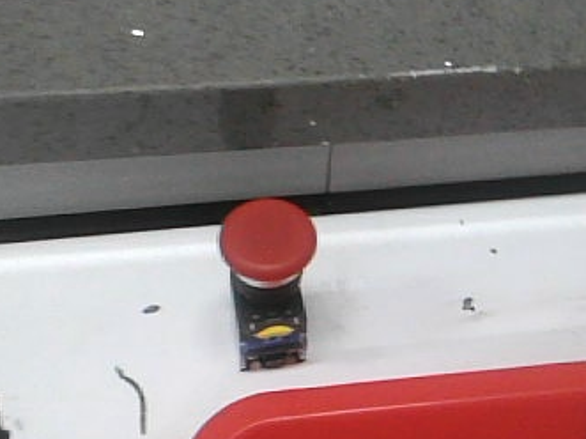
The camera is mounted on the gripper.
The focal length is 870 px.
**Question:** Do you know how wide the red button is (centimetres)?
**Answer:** 3.8 centimeters

